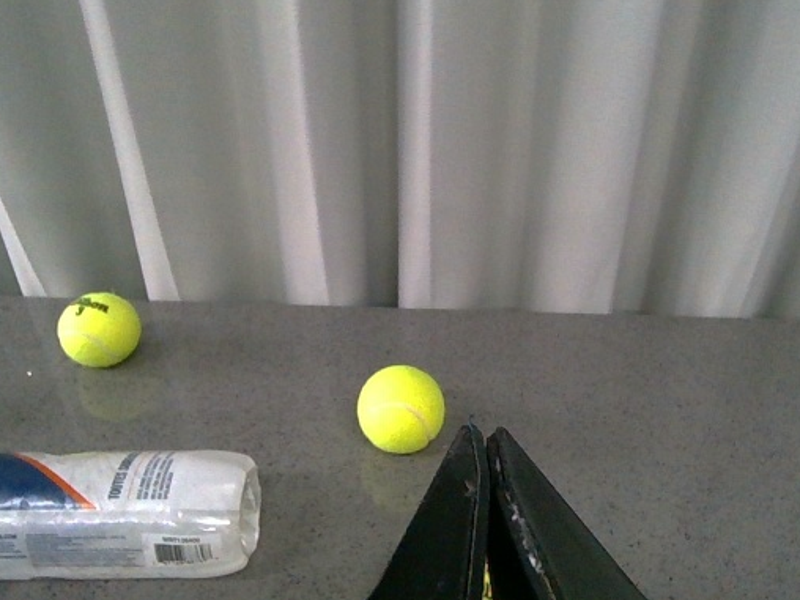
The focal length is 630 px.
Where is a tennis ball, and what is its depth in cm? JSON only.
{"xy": [402, 405], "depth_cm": 46.3}
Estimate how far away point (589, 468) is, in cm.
48.6
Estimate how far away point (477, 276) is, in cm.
68.4
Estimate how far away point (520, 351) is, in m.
0.627
